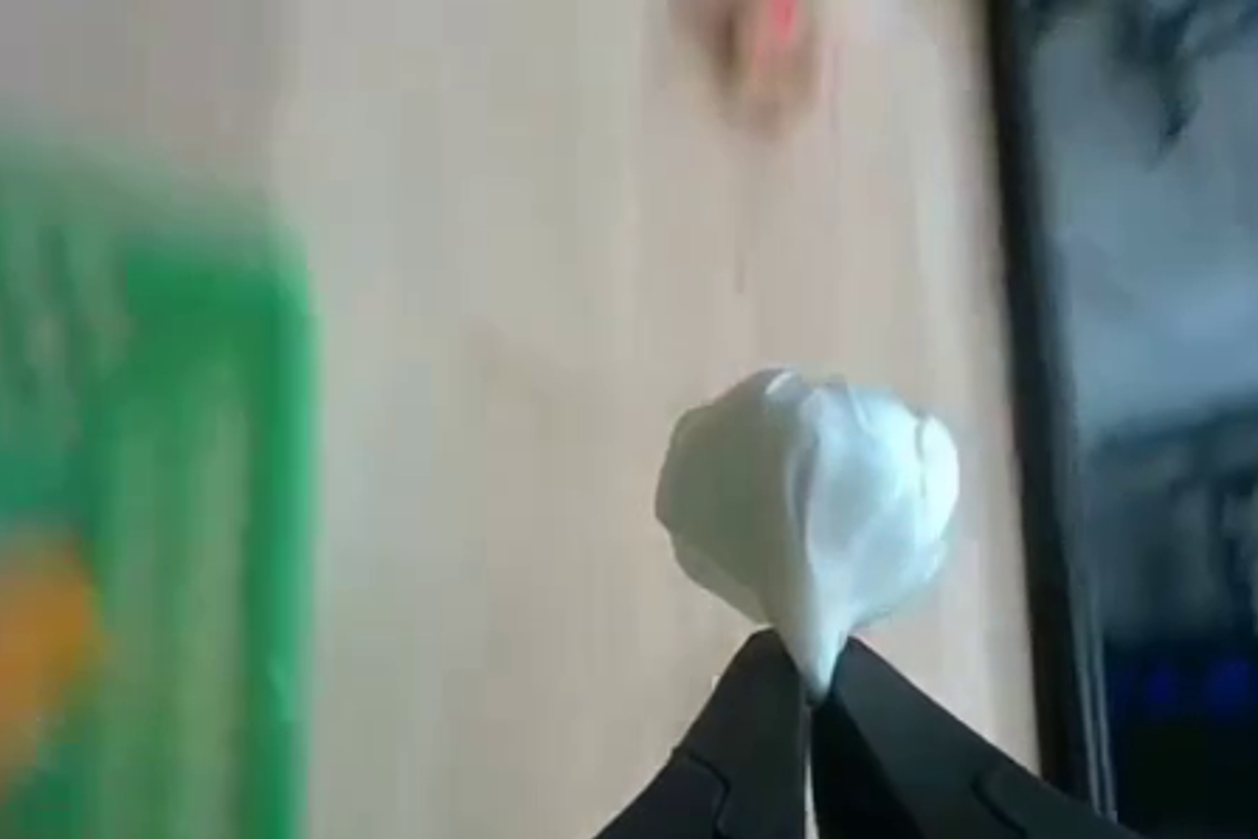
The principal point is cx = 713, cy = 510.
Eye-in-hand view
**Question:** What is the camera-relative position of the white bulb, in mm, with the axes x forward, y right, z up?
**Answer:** (97, 9, 3)

